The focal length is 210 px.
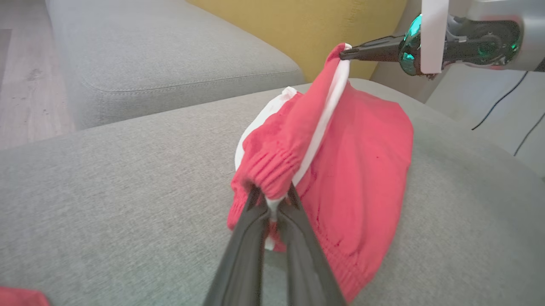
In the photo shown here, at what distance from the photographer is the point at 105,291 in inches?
4.29

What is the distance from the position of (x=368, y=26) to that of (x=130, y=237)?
0.727 meters

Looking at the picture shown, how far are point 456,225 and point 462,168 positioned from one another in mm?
134

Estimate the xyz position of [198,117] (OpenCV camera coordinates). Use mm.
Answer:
(-93, -57, 259)

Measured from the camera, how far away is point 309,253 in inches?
2.50

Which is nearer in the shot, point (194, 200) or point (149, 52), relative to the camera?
point (194, 200)

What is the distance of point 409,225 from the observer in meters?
0.184

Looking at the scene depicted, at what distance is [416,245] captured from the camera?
0.560ft

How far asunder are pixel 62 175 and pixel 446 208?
1.176 feet

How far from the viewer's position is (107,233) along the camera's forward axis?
131 millimetres

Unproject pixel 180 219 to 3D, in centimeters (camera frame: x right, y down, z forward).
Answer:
(-6.6, 4.1, 14.8)

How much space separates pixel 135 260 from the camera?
123 mm

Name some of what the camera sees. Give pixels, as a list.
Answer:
- red cloth (362, 161)

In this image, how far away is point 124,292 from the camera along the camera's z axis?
110mm

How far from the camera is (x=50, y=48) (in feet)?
3.590

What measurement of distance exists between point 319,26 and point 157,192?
2.109 feet

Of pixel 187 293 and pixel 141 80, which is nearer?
pixel 187 293
